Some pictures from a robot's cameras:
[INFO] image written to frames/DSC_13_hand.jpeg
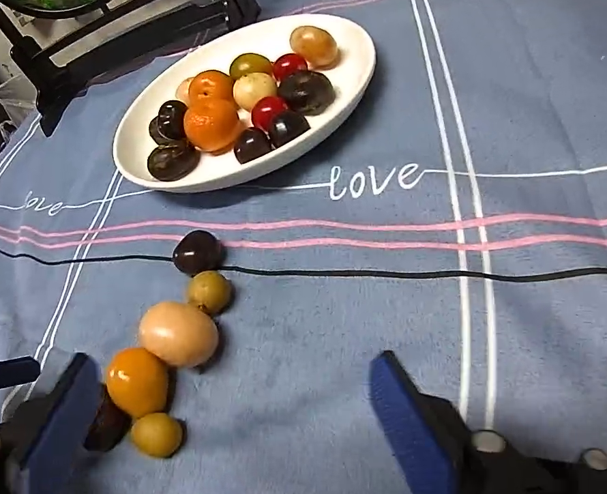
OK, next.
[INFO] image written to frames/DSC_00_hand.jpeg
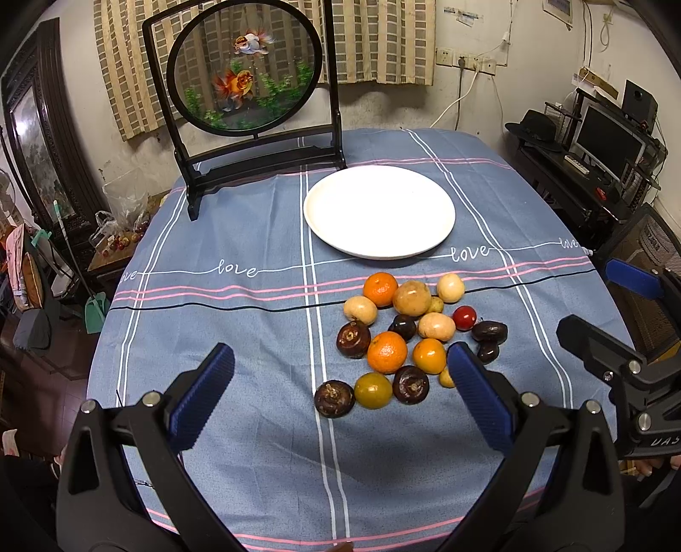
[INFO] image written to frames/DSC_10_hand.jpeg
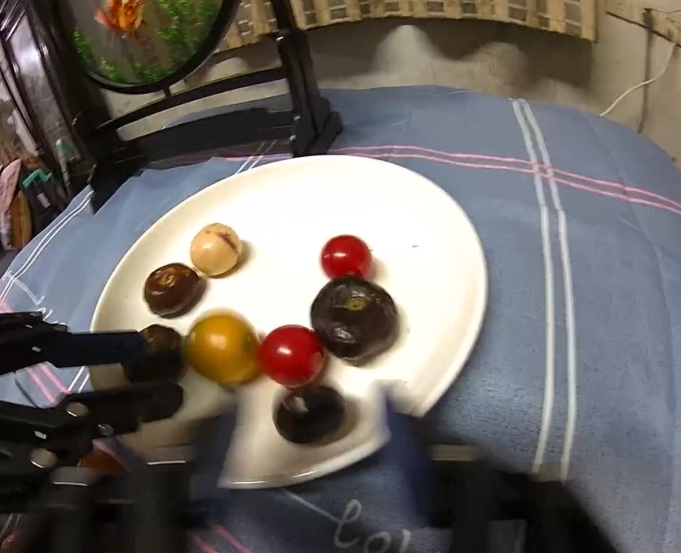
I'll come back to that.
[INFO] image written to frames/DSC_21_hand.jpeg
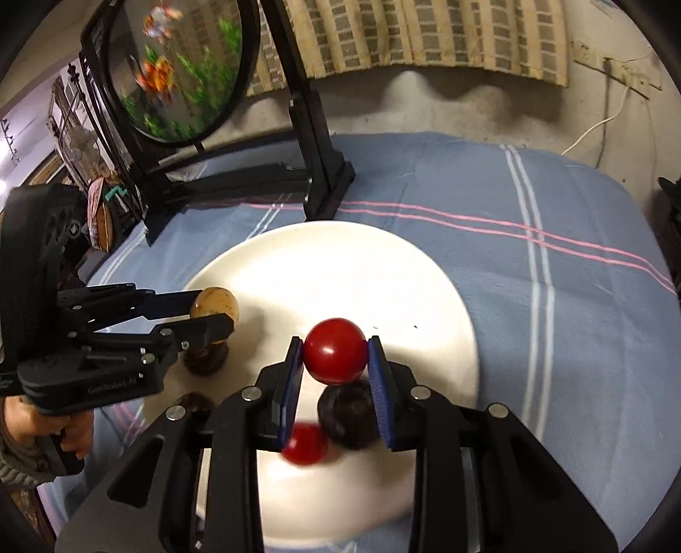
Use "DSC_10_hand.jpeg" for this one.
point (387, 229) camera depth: 23.4 centimeters
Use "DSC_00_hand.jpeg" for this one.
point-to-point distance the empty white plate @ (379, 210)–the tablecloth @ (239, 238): 25.4 centimeters
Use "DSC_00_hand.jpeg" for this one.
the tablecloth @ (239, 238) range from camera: 43.4 centimeters
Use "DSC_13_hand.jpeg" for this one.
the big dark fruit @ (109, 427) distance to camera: 21.0 centimeters
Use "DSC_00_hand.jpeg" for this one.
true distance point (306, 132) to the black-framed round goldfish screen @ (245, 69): 19.3 centimeters
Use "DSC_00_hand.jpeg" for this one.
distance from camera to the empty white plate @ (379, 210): 45.6 centimeters
